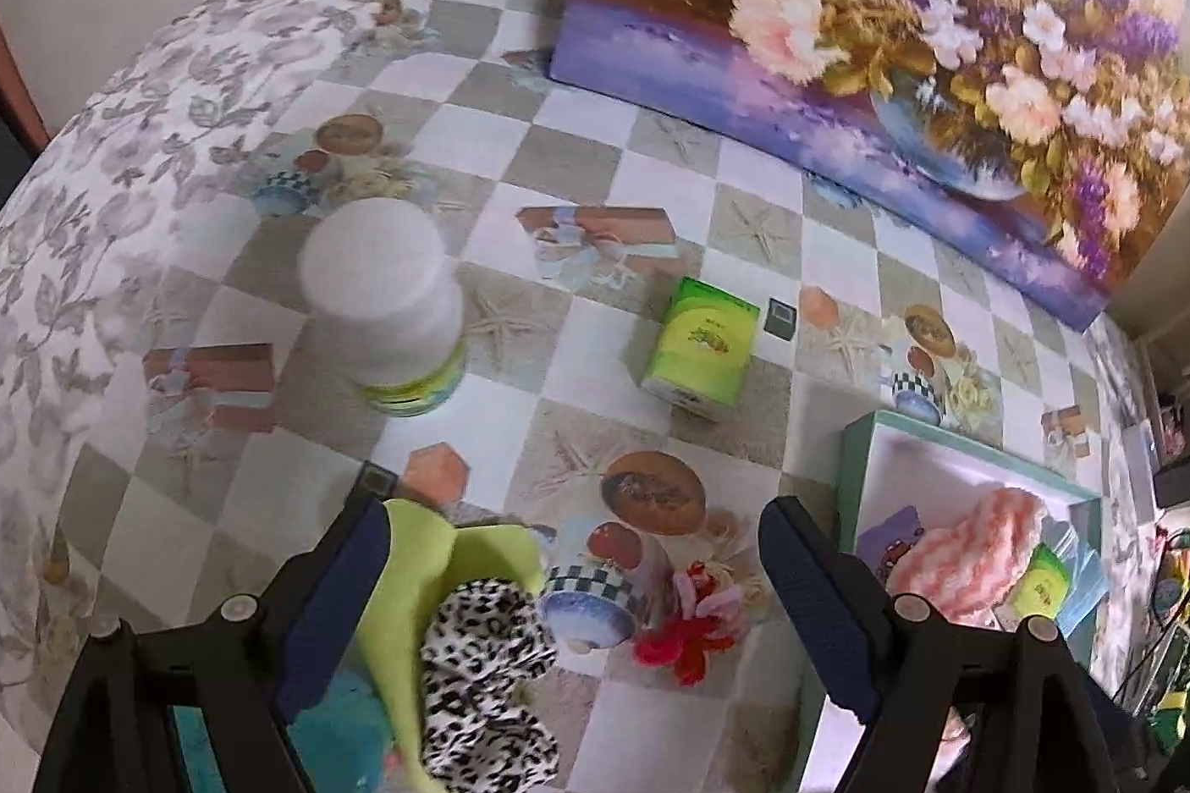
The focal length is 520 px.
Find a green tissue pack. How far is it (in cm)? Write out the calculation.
Position in the image: (705, 348)
Edges: (658, 333), (748, 366)
Size in the image = √((748 - 658)² + (366 - 333)²) = 96 px
Actual size ≈ 5.0 cm
Distance = focal length · actual size / size in the image = 520 · 5.0 / 96 = 27.1 cm
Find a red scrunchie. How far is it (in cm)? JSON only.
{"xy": [688, 640], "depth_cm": 20.4}
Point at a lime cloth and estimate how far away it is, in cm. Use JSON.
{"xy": [421, 593], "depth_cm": 18.2}
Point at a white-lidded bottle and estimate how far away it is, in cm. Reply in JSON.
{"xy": [388, 305], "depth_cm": 15.7}
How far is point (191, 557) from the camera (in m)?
0.20
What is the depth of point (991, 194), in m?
0.31
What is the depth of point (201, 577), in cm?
19.7
